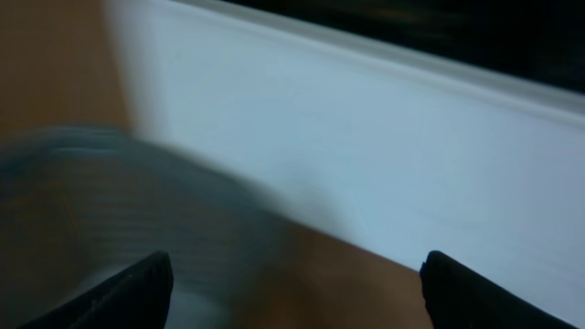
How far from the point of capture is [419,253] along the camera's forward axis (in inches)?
21.52

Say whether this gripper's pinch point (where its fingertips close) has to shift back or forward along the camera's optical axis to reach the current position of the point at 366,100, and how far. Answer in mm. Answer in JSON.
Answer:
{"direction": "forward", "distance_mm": 341}

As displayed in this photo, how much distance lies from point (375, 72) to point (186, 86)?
34.9cm

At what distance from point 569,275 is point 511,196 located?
0.168 meters

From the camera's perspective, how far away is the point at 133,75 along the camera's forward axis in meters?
0.575

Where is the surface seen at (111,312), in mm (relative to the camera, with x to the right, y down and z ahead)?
(-44, 35, 70)

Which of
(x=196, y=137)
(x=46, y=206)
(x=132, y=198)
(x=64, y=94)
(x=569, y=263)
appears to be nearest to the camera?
(x=46, y=206)

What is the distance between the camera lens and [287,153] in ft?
1.803

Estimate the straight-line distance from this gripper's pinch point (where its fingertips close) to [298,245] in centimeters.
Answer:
51.1

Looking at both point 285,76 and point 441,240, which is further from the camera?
point 441,240

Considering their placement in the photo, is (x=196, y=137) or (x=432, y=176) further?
(x=196, y=137)

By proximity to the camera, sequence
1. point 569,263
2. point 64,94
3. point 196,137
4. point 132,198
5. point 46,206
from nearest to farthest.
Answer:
point 46,206
point 132,198
point 569,263
point 64,94
point 196,137

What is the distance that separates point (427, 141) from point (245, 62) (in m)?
0.308

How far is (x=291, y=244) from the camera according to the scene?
0.590 metres

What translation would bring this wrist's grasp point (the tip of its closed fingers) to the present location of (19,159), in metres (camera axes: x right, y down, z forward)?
(-0.290, -0.040, 0.215)

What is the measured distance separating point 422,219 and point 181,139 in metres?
0.508

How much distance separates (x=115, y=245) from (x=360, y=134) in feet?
1.353

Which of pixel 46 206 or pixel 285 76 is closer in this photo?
pixel 46 206

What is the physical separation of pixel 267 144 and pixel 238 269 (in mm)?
231

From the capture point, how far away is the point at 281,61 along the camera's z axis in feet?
1.504

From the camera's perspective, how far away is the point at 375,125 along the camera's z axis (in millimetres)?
450

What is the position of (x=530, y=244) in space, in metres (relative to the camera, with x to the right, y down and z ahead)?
(0.360, 0.121, 0.448)

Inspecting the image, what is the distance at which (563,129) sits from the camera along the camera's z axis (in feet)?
1.162

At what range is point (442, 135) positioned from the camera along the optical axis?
417mm

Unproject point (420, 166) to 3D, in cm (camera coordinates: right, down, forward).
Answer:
(19.3, 0.3, 45.5)

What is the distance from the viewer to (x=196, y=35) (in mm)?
491

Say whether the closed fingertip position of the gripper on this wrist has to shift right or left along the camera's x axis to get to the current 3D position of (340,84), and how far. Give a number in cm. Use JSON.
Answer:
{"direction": "right", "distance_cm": 6.8}
